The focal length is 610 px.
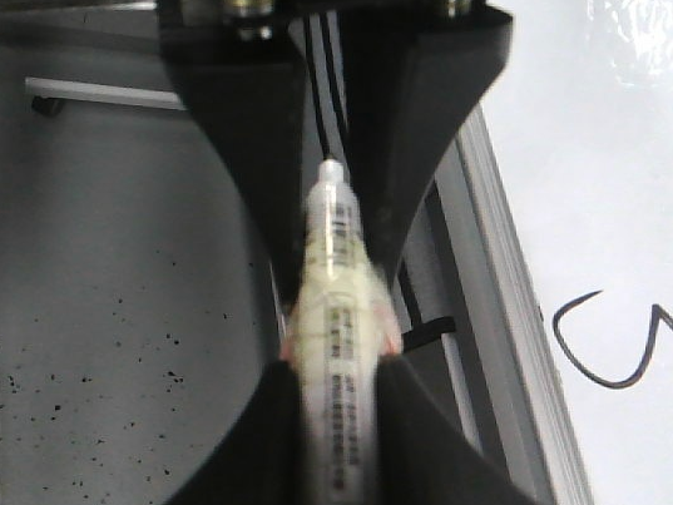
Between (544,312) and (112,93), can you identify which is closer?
(544,312)

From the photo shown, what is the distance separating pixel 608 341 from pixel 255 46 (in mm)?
274

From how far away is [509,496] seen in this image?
7.2 cm

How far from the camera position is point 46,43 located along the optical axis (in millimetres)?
1135

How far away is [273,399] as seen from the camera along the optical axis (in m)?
0.098

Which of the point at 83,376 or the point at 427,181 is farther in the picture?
the point at 83,376

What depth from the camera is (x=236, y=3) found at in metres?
0.099

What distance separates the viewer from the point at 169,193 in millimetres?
1161

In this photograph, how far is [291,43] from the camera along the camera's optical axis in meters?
0.099

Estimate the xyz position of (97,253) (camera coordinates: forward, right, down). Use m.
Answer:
(1.068, -0.414, 0.002)

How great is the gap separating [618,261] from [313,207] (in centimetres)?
22.8

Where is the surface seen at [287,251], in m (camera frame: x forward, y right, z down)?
(0.130, -0.010, 0.000)

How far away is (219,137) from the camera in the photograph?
0.352ft

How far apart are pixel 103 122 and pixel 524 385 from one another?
3.402 ft

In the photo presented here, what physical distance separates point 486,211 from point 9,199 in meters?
0.938

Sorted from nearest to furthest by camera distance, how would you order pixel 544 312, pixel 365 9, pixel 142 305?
1. pixel 365 9
2. pixel 544 312
3. pixel 142 305

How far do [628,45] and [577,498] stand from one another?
0.782 feet

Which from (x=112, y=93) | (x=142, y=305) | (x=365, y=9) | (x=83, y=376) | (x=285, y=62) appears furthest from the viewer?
(x=112, y=93)

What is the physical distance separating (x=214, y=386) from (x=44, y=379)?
0.870 feet

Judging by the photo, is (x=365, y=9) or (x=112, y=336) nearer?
(x=365, y=9)

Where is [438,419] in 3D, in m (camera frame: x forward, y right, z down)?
(0.091, 0.015, 0.024)

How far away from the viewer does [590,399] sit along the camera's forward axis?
0.314 meters

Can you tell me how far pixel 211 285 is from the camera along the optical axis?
1129mm
